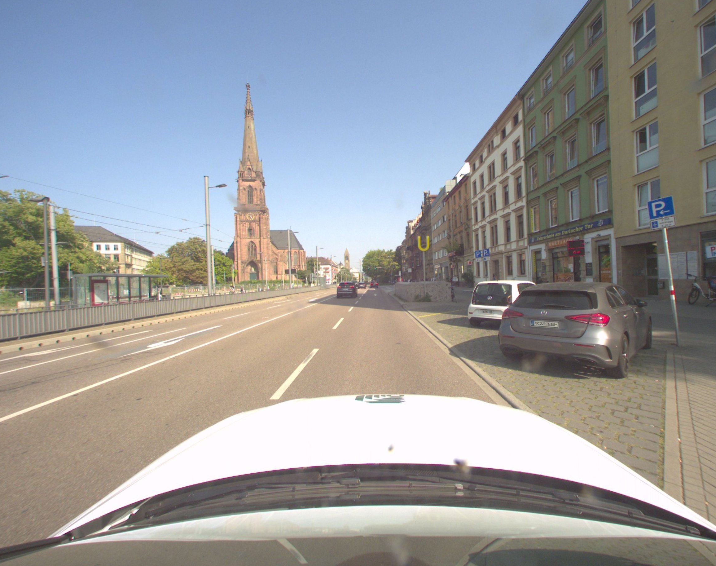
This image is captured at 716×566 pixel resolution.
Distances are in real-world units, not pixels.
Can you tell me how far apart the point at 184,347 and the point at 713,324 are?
13965mm

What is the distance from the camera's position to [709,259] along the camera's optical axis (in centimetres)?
1121

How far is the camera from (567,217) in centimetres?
1976

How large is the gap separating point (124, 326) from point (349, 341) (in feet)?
37.1

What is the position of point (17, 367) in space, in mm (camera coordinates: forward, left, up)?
(6941, 7273, -1776)

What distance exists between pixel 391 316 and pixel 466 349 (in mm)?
6655

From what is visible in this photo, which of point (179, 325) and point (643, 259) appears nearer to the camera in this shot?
point (179, 325)

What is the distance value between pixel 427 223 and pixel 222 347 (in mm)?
70370

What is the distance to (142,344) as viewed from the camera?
344 inches

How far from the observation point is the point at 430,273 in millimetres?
69764

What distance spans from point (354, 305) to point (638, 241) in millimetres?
15878

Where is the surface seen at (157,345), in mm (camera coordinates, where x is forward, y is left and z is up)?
(8436, 5331, -1641)

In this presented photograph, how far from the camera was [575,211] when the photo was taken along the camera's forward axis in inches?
775

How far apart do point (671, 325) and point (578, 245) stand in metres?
11.6

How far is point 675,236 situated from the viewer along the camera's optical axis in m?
12.4

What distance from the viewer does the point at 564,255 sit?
22.3 metres

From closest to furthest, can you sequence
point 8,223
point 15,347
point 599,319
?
point 599,319, point 15,347, point 8,223

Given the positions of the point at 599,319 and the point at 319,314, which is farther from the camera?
the point at 319,314

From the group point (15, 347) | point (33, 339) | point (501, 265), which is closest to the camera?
point (15, 347)

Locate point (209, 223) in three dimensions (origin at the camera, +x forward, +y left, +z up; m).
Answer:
(21.20, 10.07, 3.99)

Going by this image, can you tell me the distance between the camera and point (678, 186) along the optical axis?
12108mm

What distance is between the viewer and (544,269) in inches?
900

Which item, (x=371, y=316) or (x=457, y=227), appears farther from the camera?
(x=457, y=227)
